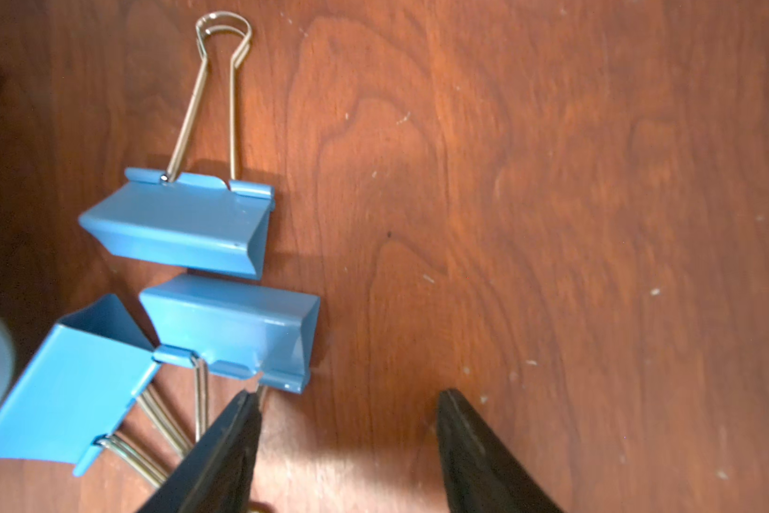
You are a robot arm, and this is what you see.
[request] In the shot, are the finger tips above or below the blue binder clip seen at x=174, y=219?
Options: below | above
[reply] below
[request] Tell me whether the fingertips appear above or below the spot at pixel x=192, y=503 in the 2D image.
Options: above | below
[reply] above
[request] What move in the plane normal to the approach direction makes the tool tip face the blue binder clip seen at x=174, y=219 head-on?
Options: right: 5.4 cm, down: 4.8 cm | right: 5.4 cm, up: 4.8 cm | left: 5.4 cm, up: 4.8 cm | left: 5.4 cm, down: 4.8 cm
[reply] left: 5.4 cm, up: 4.8 cm
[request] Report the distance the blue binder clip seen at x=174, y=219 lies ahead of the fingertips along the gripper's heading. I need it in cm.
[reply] 2.4 cm
